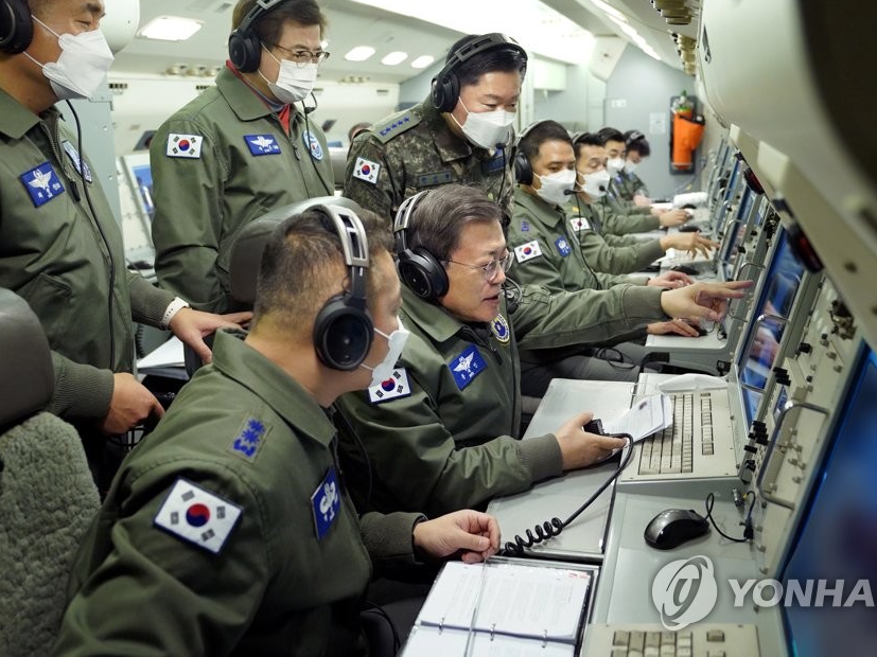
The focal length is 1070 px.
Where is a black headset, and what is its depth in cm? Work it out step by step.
Pixel: (348, 305)
Edges: (343, 369), (348, 208)
Apparent size = sqrt((348 - 343)**2 + (369 - 208)**2) = 161 px
Physical size ~ 20.2 cm
Depth = focal length * physical size / apparent size = 1070 * 20.2 / 161 = 134.2 cm
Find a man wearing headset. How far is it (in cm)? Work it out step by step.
Pixel: (478, 365)
Edges: (378, 508), (535, 289)
Apparent size = sqrt((535 - 378)**2 + (508 - 289)**2) = 269 px
Physical size ~ 45.3 cm
Depth = focal length * physical size / apparent size = 1070 * 45.3 / 269 = 180.2 cm
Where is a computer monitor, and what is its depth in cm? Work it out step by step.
Pixel: (768, 329)
Edges: (746, 426), (783, 229)
Apparent size = sqrt((783 - 746)**2 + (426 - 229)**2) = 200 px
Physical size ~ 33.6 cm
Depth = focal length * physical size / apparent size = 1070 * 33.6 / 200 = 179.8 cm
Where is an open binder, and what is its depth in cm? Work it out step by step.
Pixel: (503, 609)
Edges: (416, 622), (588, 599)
Apparent size = sqrt((588 - 416)**2 + (622 - 599)**2) = 174 px
Physical size ~ 22.3 cm
Depth = focal length * physical size / apparent size = 1070 * 22.3 / 174 = 137.1 cm
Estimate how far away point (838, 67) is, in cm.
70.7
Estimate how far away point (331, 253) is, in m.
1.363
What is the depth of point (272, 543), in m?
1.231
